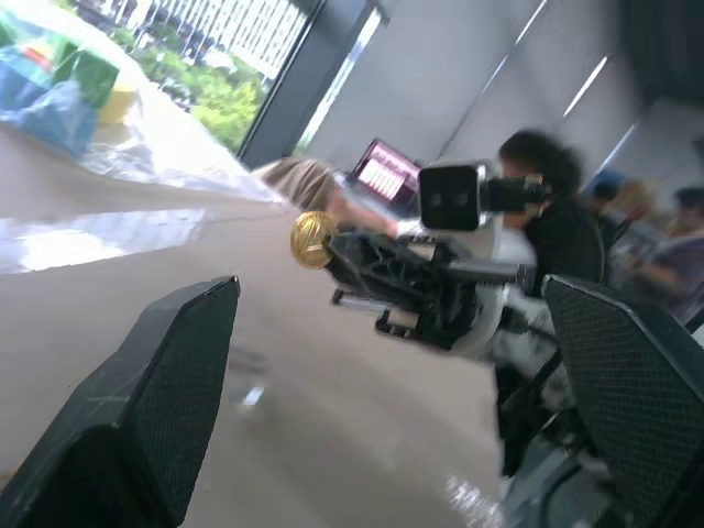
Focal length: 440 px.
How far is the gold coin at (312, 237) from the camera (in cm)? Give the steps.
True span ~ 2.6 cm
Edge pixels: (307, 268), (317, 211)
Apparent span = sqrt((317 - 307)**2 + (268 - 211)**2) = 58 px
Distance = focal length * true span / apparent span = 440 * 2.6 / 58 = 19.7 cm
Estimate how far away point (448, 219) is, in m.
0.250
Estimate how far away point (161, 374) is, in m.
0.063
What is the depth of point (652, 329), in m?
0.069
